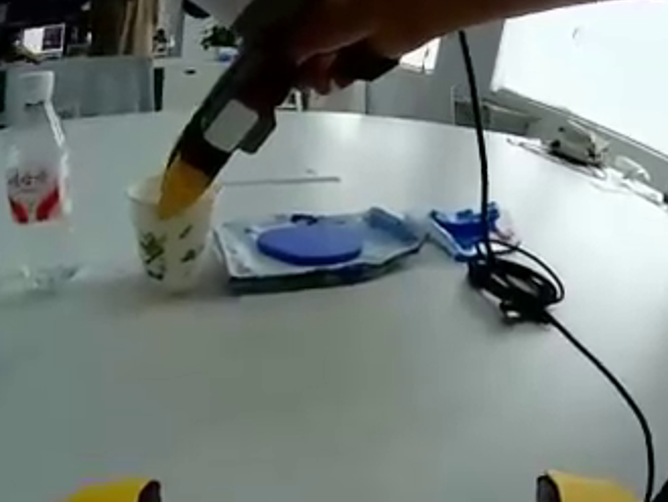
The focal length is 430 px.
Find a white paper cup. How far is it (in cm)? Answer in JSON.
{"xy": [171, 242], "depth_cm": 29.4}
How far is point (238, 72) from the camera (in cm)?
21.8
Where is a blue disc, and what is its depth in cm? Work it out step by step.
Pixel: (317, 242)
Endpoints: (256, 243), (362, 243)
Apparent span = 362 - 256 = 106 px
Actual span ≈ 10.4 cm
Distance from the camera = focal length * actual span / apparent span = 430 * 10.4 / 106 = 42.2 cm
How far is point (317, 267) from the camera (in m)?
0.38
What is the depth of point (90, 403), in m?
0.21
